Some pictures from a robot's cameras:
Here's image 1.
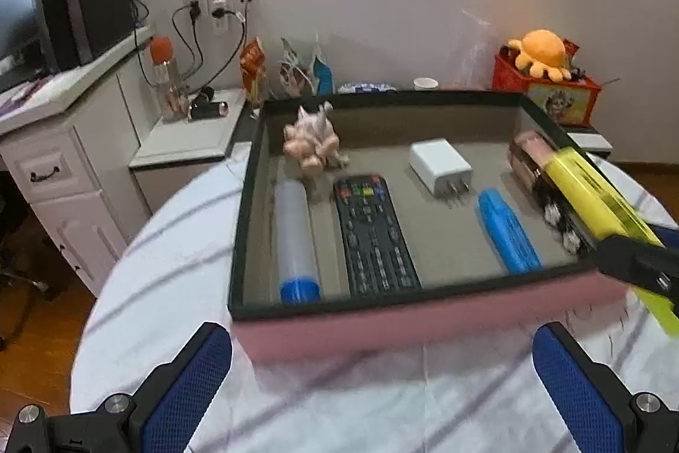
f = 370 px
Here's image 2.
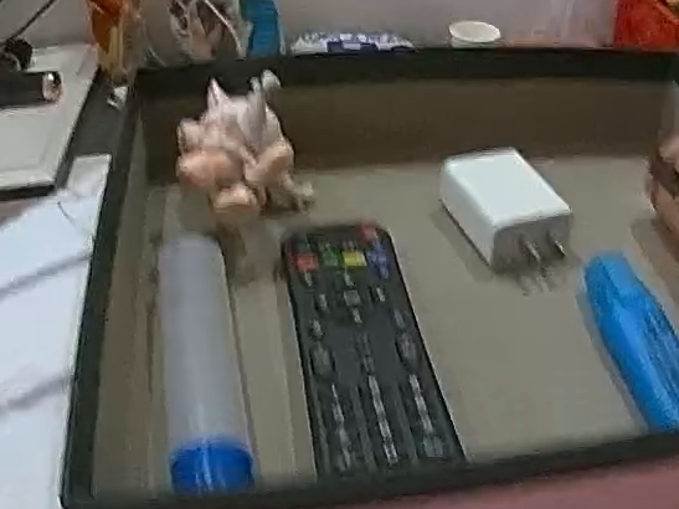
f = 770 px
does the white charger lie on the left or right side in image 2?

right

